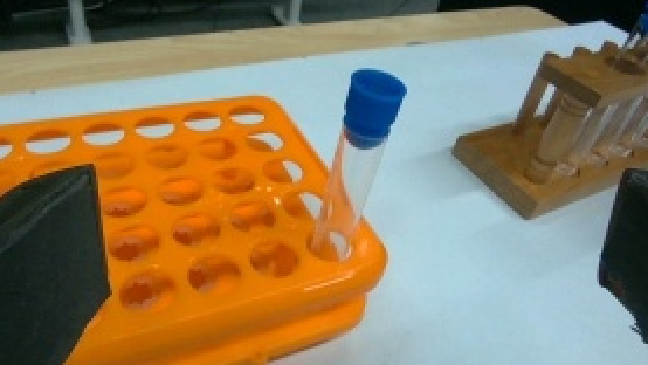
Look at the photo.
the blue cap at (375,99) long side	2.3 cm
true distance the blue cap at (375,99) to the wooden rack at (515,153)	21.2 cm
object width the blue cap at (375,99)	1.4 cm
